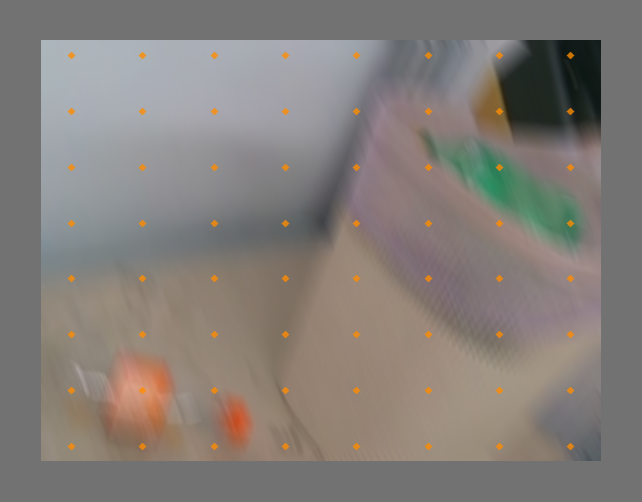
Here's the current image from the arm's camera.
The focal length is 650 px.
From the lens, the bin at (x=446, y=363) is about 48.4cm away.
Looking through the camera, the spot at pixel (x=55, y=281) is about 66.9cm away.
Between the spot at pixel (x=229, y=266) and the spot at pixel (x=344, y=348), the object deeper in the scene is the spot at pixel (x=229, y=266).
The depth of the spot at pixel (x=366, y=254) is 52.1cm.
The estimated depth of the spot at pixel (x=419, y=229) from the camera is 47.5cm.
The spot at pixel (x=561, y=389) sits 81.7cm from the camera.
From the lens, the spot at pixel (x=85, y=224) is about 78.6cm away.
